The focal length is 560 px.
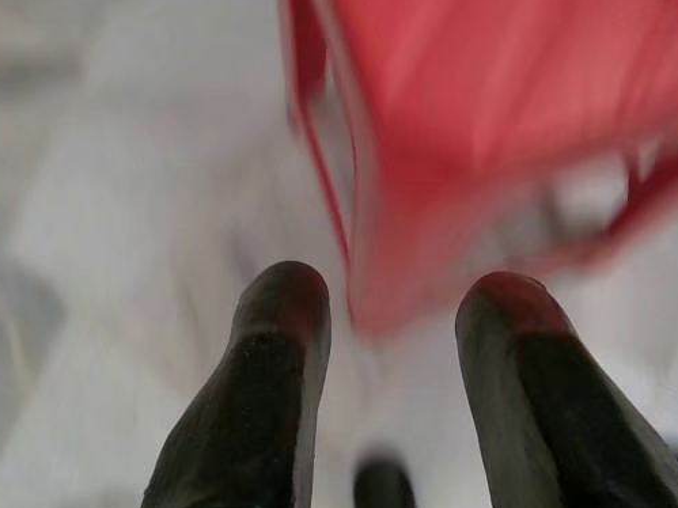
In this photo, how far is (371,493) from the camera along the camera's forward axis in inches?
25.00

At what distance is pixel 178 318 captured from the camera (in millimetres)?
717

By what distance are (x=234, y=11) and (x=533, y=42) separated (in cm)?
69.5

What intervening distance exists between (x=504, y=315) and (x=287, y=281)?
35 millimetres

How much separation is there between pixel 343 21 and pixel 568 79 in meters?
0.112

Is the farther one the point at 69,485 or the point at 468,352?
the point at 69,485

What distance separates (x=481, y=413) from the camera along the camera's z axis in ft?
0.290

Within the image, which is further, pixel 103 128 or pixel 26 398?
pixel 103 128

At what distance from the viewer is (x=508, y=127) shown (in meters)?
0.260

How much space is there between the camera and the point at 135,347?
70.8 centimetres

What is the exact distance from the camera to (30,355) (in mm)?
713

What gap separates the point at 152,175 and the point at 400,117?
625 mm

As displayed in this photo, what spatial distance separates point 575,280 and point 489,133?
507 mm

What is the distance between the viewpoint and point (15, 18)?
0.874 m

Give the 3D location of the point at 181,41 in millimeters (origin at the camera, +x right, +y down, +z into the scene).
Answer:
(-238, -320, 853)

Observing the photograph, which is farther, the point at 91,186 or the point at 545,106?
the point at 91,186

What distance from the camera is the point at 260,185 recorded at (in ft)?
2.566

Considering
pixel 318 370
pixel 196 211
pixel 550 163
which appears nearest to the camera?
pixel 318 370

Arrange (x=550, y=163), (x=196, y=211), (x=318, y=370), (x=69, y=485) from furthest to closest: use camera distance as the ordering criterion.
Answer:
(x=196, y=211) > (x=69, y=485) > (x=550, y=163) > (x=318, y=370)

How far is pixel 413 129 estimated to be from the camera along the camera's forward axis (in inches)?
10.35

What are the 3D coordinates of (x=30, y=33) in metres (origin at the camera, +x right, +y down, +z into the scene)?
(-0.471, -0.336, 0.869)

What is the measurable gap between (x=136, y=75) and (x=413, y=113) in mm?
705

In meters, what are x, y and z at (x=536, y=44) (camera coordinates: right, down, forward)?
(0.094, -0.101, 0.266)
